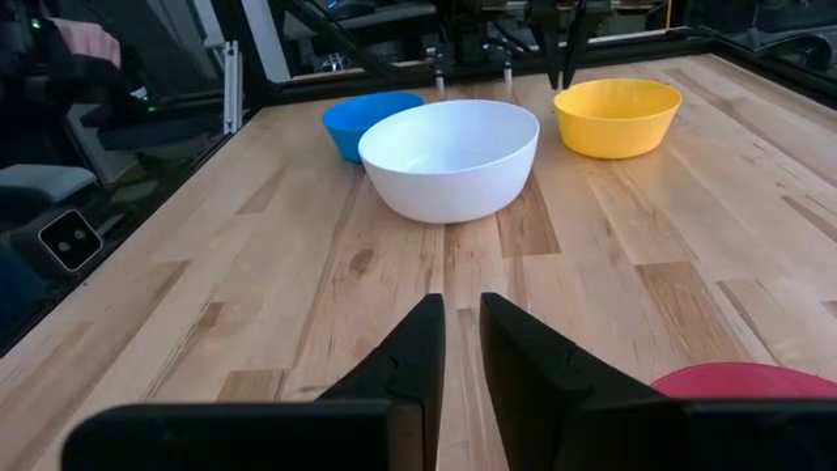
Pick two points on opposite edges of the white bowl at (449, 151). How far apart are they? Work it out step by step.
Physical size ≈ 13.0 cm
Edges: (367, 168), (533, 155)
Size in the image = sqrt((533 - 367)^2 + (168 - 155)^2) = 167 px
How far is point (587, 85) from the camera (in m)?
0.45
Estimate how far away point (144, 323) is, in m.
0.31
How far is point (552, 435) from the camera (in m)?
0.06
